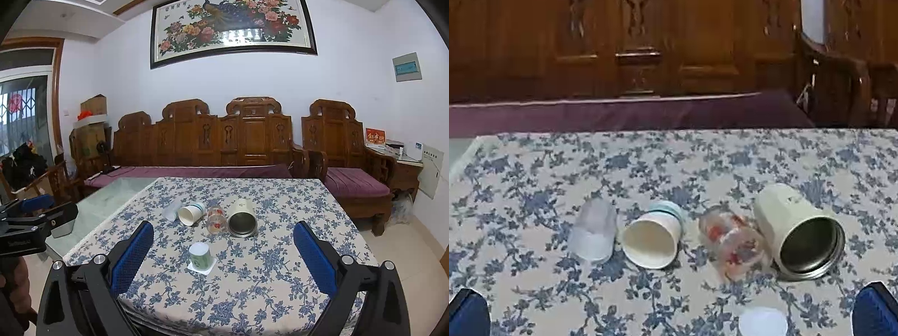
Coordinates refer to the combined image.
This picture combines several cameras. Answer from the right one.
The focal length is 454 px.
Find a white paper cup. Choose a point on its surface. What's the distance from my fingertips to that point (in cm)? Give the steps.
Where the fingertips would meet: pixel (672, 280), depth: about 13.1 cm
White paper cup: pixel (649, 243), depth: about 56.7 cm
Forward = object depth - fingertip depth = 56.7 - 13.1 = 43.6 cm
Right of the fingertips: about -3.0 cm
Down from the fingertips: about 6.7 cm
Straight-line distance = sqrt(forward^2 + right^2 + down^2) = sqrt(43.6^2 + (-3.0)^2 + 6.7^2) = 44.2 cm
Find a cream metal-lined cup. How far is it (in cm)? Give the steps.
Location: (799, 231)
Edge pixels: (771, 254), (817, 208)
Span in the image = sqrt((817 - 771)^2 + (254 - 208)^2) = 65 px
Real span: about 7.9 cm
Depth = focal length * real span / span in the image = 454 * 7.9 / 65 = 55.2 cm
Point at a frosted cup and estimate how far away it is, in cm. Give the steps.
Location: (597, 227)
Edge pixels: (588, 262), (599, 195)
Span in the image = sqrt((599 - 588)^2 + (262 - 195)^2) = 68 px
Real span: about 9.2 cm
Depth = focal length * real span / span in the image = 454 * 9.2 / 68 = 61.4 cm
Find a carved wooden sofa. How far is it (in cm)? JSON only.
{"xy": [615, 37], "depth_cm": 157.3}
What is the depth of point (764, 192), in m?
0.63
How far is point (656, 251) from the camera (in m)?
0.57
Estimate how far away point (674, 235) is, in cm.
55.7
